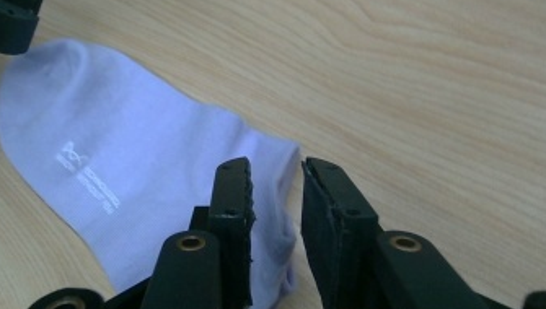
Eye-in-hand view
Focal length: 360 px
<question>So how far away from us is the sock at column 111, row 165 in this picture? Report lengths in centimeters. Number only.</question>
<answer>16.4</answer>
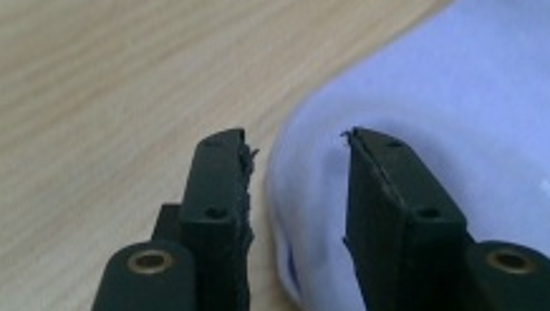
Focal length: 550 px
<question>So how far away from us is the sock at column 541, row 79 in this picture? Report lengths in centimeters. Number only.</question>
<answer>17.1</answer>
